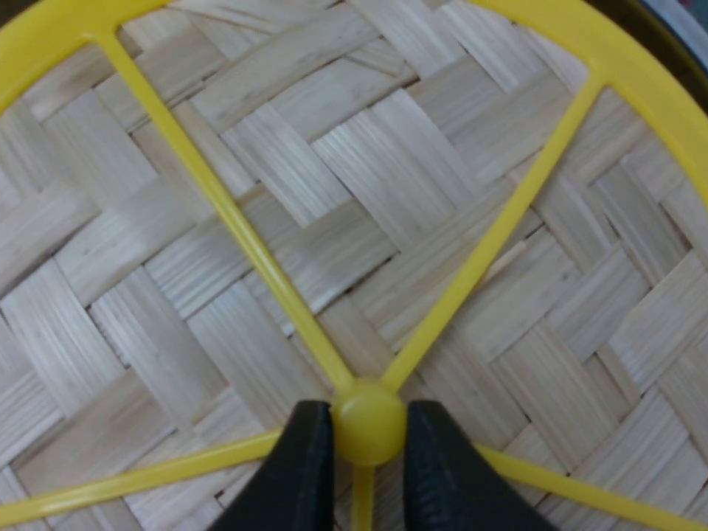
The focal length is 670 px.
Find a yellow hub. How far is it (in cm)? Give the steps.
Location: (369, 432)
Opposite edges: (365, 378), (375, 466)
Apparent span = sqrt((375 - 365)^2 + (466 - 378)^2) = 89 px
Actual span: about 1.6 cm
Depth = focal length * actual span / apparent span = 670 * 1.6 / 89 = 12.0 cm
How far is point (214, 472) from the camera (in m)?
0.13
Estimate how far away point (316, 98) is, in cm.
14.6
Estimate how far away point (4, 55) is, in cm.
13.8
